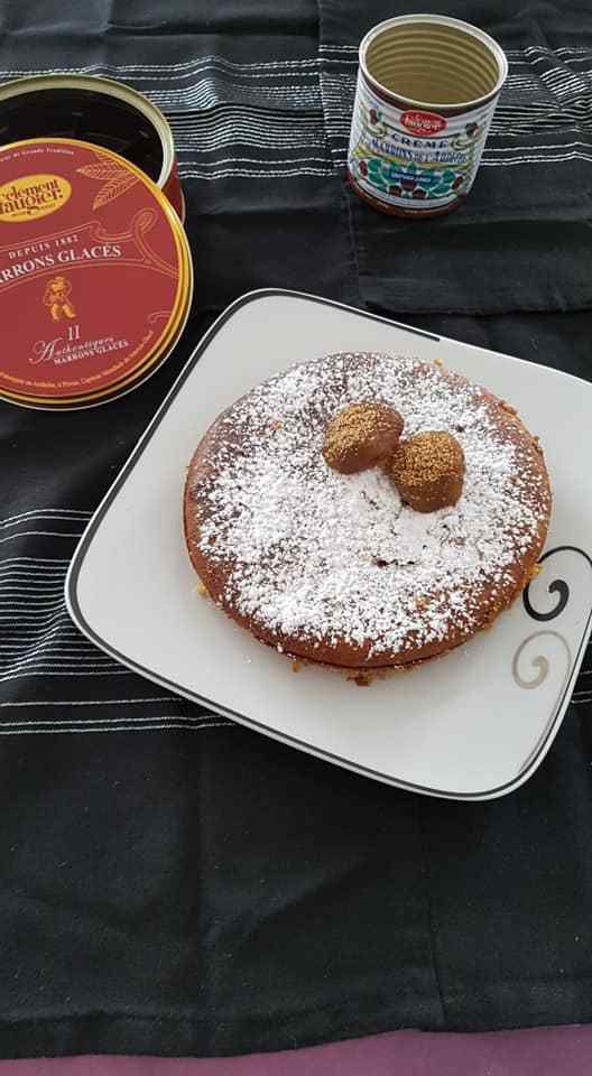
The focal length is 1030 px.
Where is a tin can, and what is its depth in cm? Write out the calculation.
Pixel: (422, 113)
Endpoints: (399, 214), (446, 17)
Apparent size = sqrt((446 - 399)**2 + (214 - 17)**2) = 203 px
Actual size ~ 11.9 cm
Depth = focal length * actual size / apparent size = 1030 * 11.9 / 203 = 60.4 cm
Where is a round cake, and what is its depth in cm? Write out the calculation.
Pixel: (359, 520)
Endpoints: (187, 520), (547, 507)
Apparent size = sqrt((547 - 187)**2 + (520 - 507)**2) = 360 px
Actual size ~ 17.6 cm
Depth = focal length * actual size / apparent size = 1030 * 17.6 / 360 = 50.4 cm
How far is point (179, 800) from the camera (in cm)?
50.5
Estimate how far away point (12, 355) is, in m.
0.546
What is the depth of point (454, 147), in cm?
58.7
